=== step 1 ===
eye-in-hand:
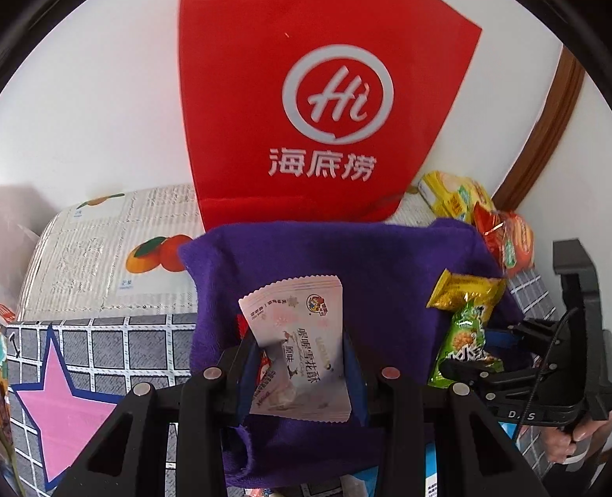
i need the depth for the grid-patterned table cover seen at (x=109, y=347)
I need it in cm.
Depth: 14.4 cm.

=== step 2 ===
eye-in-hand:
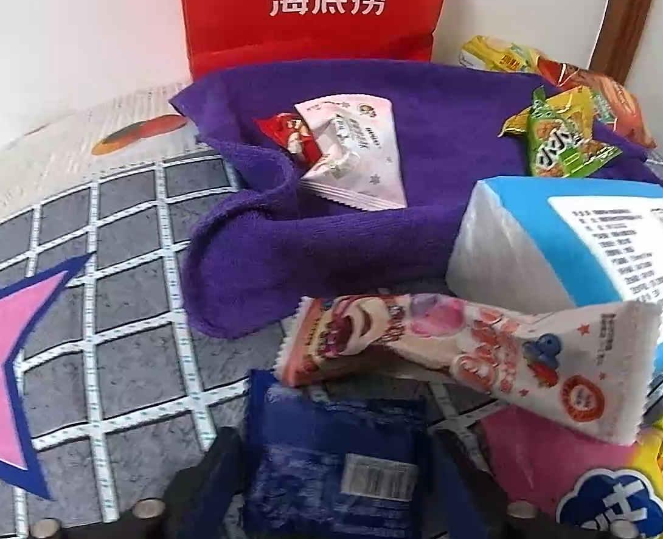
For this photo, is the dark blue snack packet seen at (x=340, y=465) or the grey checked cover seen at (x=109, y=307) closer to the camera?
The dark blue snack packet, by the look of it.

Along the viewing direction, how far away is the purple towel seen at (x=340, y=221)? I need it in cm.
I'd estimate 13.3 cm.

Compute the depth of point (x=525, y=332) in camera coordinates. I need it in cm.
About 8.5 cm from the camera.

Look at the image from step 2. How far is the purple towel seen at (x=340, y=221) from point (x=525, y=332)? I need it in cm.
7.3 cm or so.

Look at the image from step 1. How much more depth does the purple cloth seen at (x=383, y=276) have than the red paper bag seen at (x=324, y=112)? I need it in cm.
Close to 8.2 cm.

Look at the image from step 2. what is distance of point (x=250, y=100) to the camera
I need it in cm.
Around 24.8 cm.

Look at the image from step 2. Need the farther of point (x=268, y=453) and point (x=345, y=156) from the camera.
Point (x=345, y=156) sits farther back.

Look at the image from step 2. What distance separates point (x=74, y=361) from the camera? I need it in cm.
12.7 cm.

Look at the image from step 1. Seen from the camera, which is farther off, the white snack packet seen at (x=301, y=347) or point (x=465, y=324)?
Point (x=465, y=324) is the more distant one.

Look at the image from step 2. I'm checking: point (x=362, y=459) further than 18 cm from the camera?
nope

